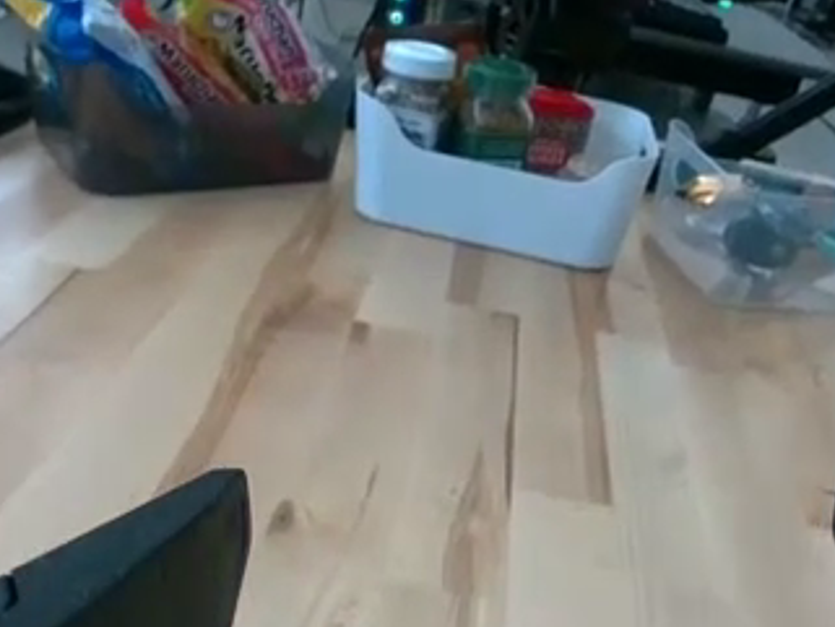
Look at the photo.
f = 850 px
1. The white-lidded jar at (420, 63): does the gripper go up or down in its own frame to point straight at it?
Up
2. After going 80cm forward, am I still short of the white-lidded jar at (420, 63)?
No
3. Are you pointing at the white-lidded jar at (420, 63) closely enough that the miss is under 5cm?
No
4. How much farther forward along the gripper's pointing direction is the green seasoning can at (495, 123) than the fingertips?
44.5cm
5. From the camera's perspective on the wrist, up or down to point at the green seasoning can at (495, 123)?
Up
